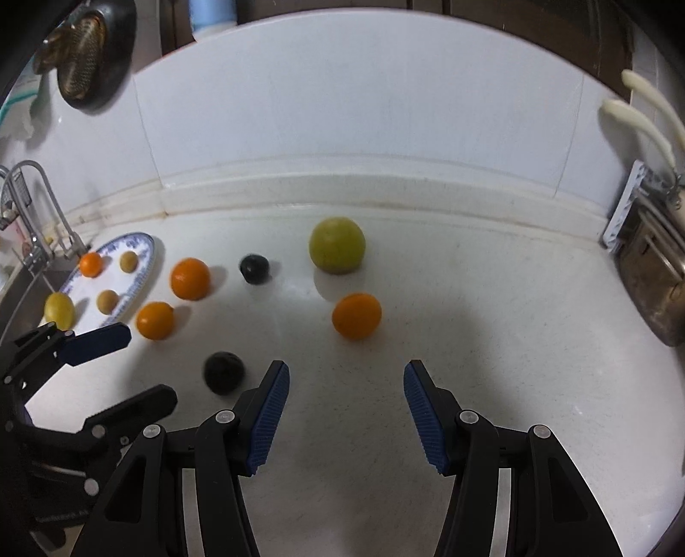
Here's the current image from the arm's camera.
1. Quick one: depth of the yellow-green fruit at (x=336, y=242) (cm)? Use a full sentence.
Along the camera's viewing axis, the yellow-green fruit at (x=336, y=242) is 20.8cm out.
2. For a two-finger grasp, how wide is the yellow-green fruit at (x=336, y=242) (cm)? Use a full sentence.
The yellow-green fruit at (x=336, y=242) is approximately 4.7cm in width.
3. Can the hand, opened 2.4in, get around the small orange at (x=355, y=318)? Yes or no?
yes
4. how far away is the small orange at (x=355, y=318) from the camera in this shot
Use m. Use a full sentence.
Seen from the camera, the small orange at (x=355, y=318) lies at a depth of 0.173m.
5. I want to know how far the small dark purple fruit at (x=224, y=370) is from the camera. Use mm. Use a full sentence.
Relative to the camera, the small dark purple fruit at (x=224, y=370) sits at a depth of 151mm.
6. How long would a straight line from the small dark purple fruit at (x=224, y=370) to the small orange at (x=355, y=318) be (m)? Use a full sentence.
A string stretched from the small dark purple fruit at (x=224, y=370) to the small orange at (x=355, y=318) would measure 0.092m.
